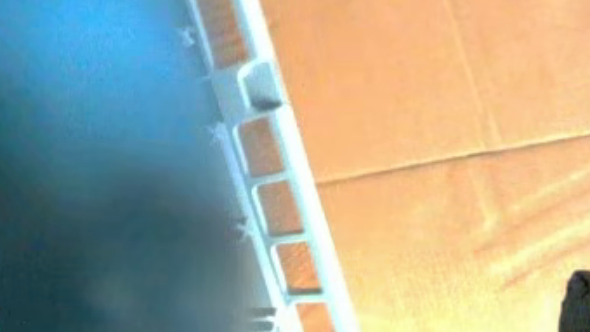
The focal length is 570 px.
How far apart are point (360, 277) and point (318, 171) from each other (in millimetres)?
104

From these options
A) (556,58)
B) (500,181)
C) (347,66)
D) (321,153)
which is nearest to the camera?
(556,58)

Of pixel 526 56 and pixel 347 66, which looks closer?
pixel 526 56

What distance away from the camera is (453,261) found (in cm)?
47.6

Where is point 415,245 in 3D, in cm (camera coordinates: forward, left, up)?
(48.9, -10.2, -6.7)

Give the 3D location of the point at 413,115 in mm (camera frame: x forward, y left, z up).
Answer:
(453, -95, 41)

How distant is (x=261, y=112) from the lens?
0.341m

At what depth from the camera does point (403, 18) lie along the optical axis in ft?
1.412

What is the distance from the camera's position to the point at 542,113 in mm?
402

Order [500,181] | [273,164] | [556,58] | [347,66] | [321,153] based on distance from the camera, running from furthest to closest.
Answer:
[321,153] → [347,66] → [500,181] → [556,58] → [273,164]

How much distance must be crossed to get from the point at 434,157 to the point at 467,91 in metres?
0.061

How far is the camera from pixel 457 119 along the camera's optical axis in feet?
1.429

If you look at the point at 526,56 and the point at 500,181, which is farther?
the point at 500,181

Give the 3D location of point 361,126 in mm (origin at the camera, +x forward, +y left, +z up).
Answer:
(479, -56, 35)

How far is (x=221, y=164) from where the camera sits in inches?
14.37

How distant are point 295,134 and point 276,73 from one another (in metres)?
0.039

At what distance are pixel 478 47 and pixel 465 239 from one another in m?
0.154

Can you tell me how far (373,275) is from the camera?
52.0 cm

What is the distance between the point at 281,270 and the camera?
0.375 m

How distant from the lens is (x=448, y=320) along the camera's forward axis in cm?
49.7

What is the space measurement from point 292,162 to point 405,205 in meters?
0.172

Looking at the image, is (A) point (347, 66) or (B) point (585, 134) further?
(A) point (347, 66)

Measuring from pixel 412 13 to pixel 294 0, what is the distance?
105 millimetres
